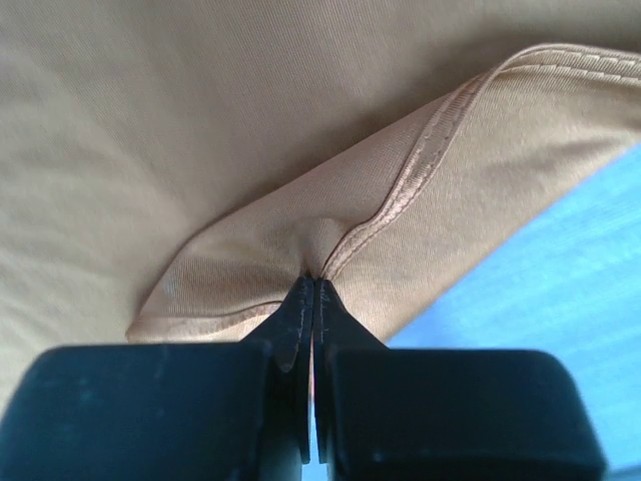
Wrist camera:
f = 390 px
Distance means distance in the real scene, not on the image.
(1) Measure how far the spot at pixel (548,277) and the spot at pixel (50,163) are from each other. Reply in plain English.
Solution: Taking depth into account, the spot at pixel (548,277) and the spot at pixel (50,163) are 18.8 cm apart.
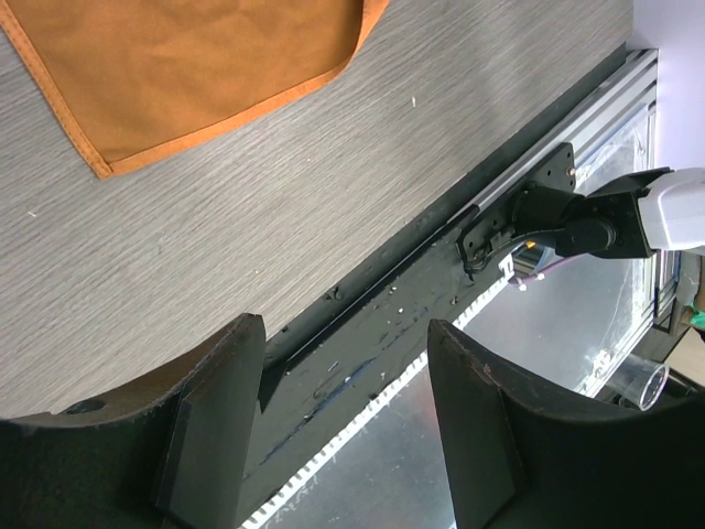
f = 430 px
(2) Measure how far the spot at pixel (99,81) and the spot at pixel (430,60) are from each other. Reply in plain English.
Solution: Taking depth into account, the spot at pixel (99,81) and the spot at pixel (430,60) are 25.1 cm apart.
